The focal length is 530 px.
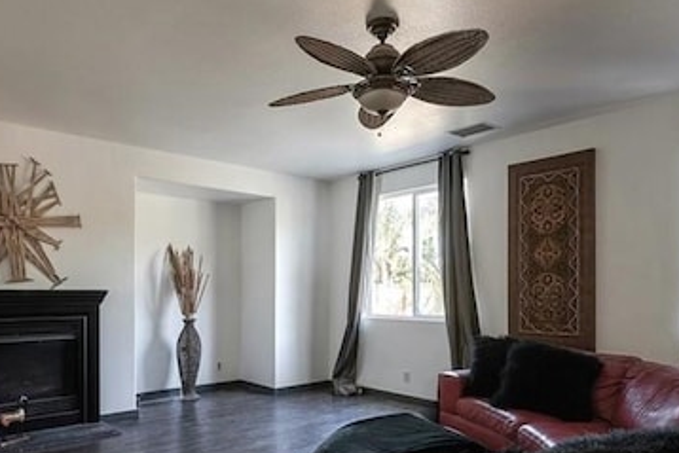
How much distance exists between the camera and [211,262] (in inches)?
262

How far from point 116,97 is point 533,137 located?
3609 mm

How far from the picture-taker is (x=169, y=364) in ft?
20.0

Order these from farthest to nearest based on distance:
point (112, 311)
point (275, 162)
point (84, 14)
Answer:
point (275, 162) > point (112, 311) > point (84, 14)

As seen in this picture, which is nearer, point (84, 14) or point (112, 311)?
point (84, 14)

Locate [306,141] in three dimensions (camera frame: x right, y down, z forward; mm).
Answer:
(-339, -816, 5129)

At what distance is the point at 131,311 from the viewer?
513cm

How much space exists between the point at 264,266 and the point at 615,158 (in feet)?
13.0

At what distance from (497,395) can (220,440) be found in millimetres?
2277

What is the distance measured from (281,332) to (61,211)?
2882mm

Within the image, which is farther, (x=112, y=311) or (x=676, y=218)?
(x=112, y=311)

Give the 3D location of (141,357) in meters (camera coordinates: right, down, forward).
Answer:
(-2.29, 1.52, 5.86)

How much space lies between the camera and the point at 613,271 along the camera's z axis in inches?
173

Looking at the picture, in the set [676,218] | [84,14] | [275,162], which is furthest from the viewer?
[275,162]

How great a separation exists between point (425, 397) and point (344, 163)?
278 cm

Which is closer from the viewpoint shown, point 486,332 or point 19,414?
point 19,414

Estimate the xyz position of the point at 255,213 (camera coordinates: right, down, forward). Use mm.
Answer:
(-1111, -157, 6756)

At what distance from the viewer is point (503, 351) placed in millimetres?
4174

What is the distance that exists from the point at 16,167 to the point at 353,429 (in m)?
3.71

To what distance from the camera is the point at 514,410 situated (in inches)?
144

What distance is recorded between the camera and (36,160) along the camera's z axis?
463 centimetres

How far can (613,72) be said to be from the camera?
12.1ft

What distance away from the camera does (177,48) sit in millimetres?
3075
